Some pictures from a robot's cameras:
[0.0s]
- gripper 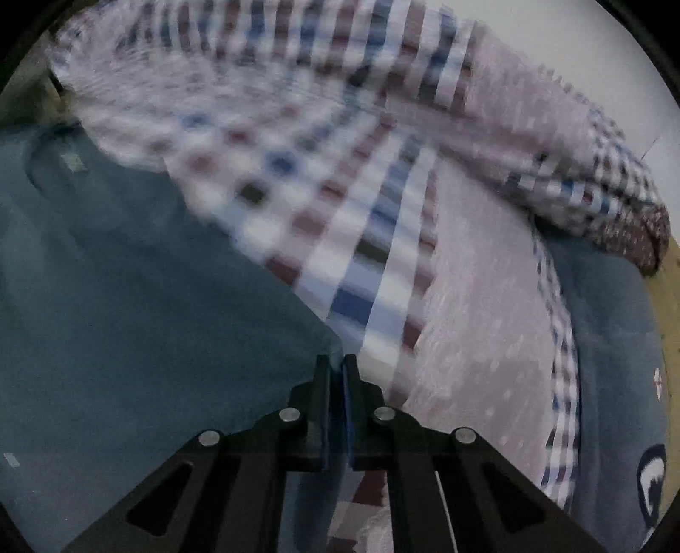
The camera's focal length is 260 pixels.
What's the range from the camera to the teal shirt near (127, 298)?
About 9.4 cm

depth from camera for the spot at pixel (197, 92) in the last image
About 20.4 cm

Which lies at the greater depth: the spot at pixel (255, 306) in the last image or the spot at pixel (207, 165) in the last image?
The spot at pixel (207, 165) in the last image

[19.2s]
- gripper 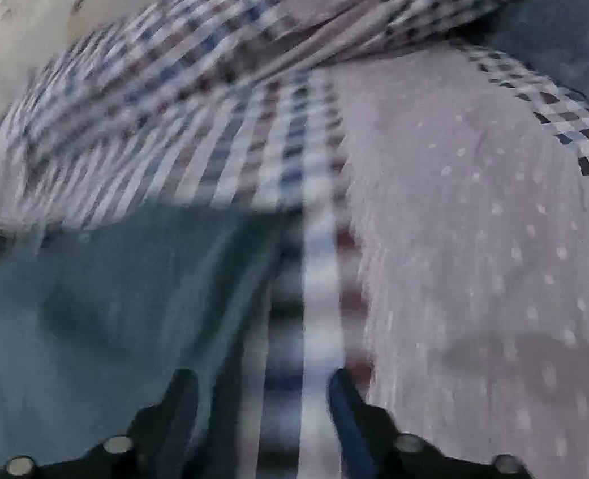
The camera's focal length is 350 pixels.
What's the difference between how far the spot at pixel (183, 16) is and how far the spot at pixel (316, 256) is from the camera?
About 23.9 cm

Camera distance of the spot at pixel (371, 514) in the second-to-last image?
About 10.3 cm

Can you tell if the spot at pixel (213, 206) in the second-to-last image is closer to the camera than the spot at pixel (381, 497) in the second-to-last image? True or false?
False

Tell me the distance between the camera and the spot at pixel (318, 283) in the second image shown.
About 23.5 cm

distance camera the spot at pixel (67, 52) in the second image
About 64.1 cm

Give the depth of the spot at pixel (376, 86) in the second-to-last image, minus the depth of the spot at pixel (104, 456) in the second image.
21.0 cm

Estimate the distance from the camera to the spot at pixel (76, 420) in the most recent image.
About 17.9 cm

